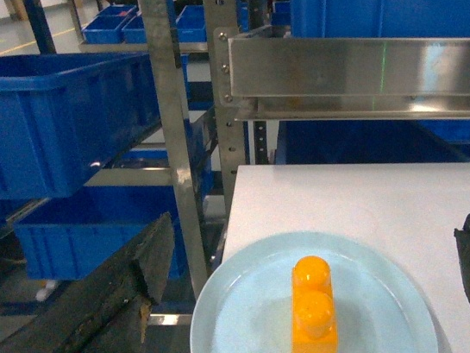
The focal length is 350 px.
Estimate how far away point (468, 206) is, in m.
0.41
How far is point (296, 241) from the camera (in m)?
0.34
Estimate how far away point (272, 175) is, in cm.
46.9
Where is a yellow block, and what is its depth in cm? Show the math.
Position in the image: (315, 318)
Opposite edges: (291, 304), (334, 304)
Span in the image = 334 - 291 = 43 px
True span: about 3.0 cm
Depth = focal length * true span / span in the image = 350 * 3.0 / 43 = 24.4 cm
